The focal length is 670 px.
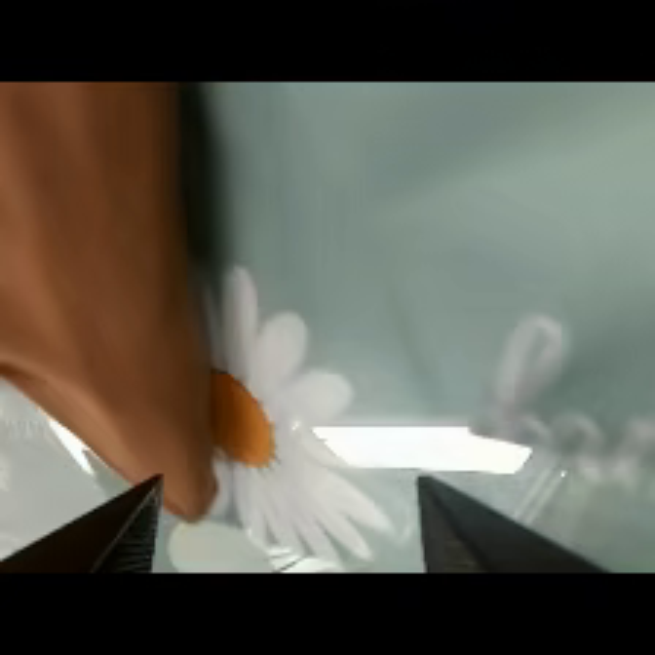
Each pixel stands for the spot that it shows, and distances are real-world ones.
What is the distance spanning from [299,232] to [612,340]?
0.081 metres

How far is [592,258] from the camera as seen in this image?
13.1cm

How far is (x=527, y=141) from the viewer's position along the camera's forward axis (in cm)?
12.7

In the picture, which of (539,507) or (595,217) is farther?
(539,507)

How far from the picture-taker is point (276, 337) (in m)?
0.209

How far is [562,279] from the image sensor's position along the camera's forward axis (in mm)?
137

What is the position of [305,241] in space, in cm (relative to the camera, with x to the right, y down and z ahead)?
(0.6, -3.3, 17.9)

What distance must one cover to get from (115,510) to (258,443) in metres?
0.090

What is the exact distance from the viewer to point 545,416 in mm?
158

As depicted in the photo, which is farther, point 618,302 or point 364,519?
point 364,519

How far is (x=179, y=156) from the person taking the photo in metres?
0.194

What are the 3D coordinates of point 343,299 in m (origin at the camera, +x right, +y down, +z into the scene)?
(0.016, -0.017, 0.181)

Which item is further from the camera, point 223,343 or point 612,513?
point 223,343

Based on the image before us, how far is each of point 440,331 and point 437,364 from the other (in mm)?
10

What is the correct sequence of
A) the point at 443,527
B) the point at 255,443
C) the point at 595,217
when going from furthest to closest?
the point at 255,443 → the point at 443,527 → the point at 595,217

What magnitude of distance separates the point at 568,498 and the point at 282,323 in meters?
0.092

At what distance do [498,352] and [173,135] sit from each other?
10.2cm

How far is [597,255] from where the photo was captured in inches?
5.10

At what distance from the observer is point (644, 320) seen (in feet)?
0.427

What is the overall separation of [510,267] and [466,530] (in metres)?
0.062

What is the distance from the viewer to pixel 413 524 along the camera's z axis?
0.213 meters

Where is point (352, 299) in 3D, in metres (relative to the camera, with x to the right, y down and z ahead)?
(0.018, -0.017, 0.179)

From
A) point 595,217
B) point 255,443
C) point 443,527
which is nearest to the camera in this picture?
point 595,217
